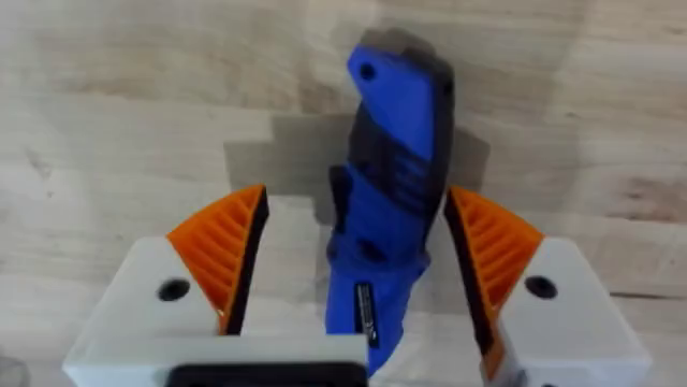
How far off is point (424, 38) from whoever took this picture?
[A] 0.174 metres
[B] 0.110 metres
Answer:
A
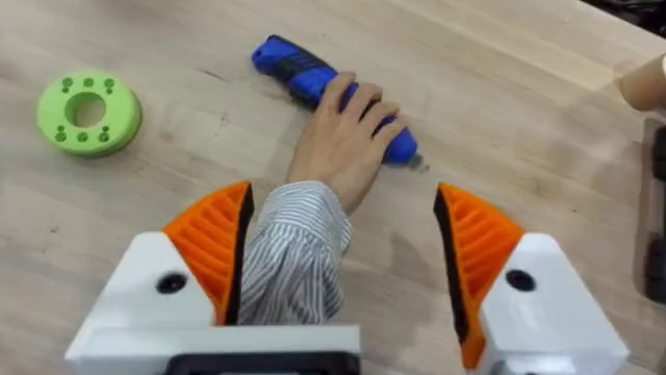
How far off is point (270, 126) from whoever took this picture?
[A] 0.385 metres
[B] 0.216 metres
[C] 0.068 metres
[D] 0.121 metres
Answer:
A
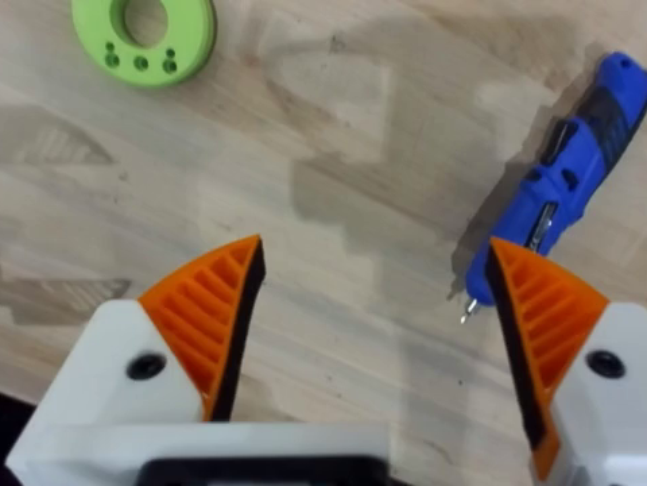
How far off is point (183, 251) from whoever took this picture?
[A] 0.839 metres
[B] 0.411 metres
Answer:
B
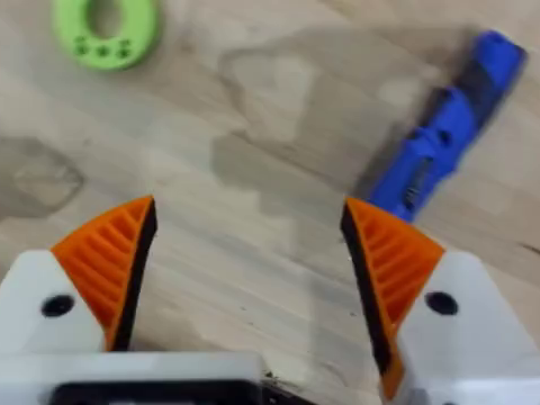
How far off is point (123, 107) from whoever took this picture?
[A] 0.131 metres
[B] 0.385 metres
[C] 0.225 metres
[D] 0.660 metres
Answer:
B
